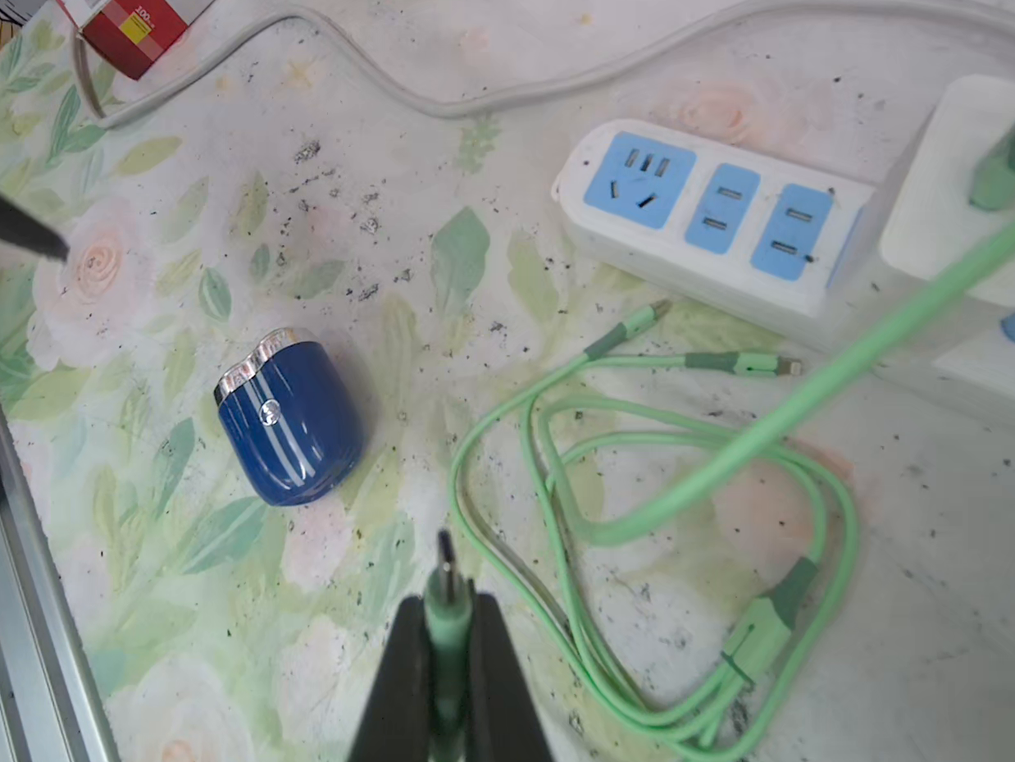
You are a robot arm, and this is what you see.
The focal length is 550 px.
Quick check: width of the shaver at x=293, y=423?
Approximately 5.5 centimetres.
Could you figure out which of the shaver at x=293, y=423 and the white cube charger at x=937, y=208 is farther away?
The shaver.
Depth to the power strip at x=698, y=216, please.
Approximately 20.8 centimetres.
